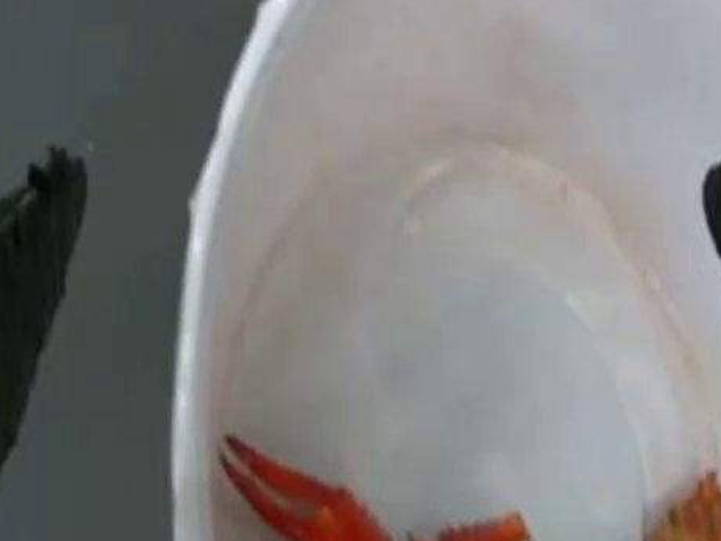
pixel (90, 269) distance from viewpoint: 23.2 centimeters
line length pixel (378, 513) to pixel (691, 194): 13.3 centimeters
depth of pixel (691, 194): 26.3 centimeters
pixel (68, 180) z-depth: 11.3 centimeters
depth to pixel (71, 474): 21.7 centimeters
lens-to-pixel (378, 513) distance: 24.5 centimeters
